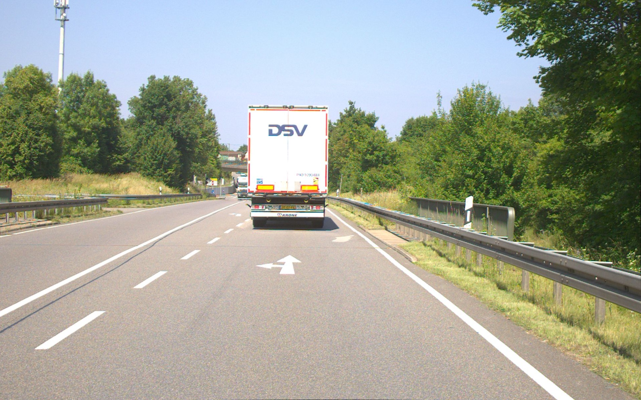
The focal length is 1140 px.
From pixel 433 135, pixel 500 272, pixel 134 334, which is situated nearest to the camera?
pixel 134 334

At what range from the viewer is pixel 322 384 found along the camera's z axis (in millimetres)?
8545

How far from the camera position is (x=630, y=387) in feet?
28.1

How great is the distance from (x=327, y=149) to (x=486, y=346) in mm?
25143

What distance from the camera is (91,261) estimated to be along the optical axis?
809 inches

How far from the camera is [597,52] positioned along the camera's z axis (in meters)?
26.4

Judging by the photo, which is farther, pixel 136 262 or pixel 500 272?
pixel 136 262

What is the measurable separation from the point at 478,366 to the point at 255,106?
26.7m

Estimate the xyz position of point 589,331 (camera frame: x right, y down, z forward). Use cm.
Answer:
(268, 133, 1130)

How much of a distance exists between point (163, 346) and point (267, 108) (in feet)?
84.6

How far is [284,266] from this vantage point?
2041 centimetres

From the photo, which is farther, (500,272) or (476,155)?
(476,155)

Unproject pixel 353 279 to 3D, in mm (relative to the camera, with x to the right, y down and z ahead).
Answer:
(540, 1296, 17784)

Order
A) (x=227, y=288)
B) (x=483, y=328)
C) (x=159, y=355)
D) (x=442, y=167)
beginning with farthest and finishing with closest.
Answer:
(x=442, y=167) → (x=227, y=288) → (x=483, y=328) → (x=159, y=355)

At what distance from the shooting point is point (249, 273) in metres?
18.7

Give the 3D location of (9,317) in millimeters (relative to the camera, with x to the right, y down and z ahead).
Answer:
(-3337, 1308, 12345)

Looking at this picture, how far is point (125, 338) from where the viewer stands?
10823 mm

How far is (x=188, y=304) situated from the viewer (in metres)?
13.9

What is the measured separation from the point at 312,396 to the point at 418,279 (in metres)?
9.99

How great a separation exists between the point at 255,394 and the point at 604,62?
59.2 feet

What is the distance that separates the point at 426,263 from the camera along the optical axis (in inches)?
844

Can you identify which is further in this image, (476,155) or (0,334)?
(476,155)

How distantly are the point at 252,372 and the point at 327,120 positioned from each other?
26.9 metres
